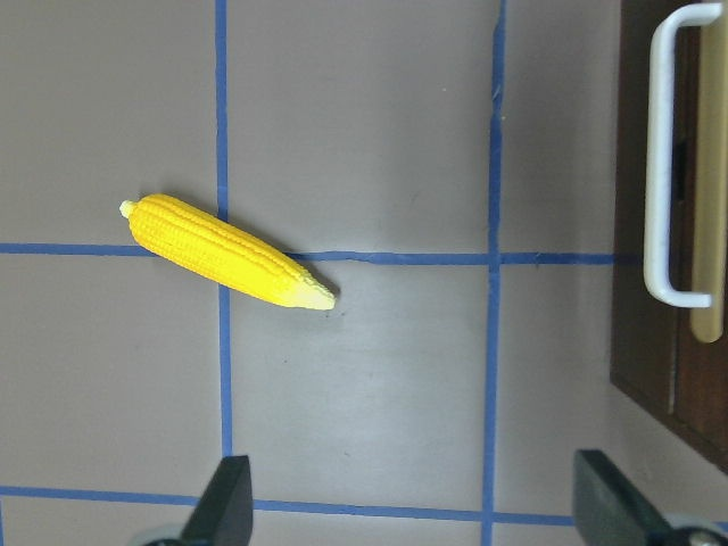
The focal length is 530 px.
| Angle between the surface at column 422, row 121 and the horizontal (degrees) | 0° |
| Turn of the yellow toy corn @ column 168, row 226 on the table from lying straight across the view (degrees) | 26° |
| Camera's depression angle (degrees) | 80° |
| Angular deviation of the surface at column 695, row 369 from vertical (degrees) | 2° |
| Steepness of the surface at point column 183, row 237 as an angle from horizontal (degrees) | 4° |
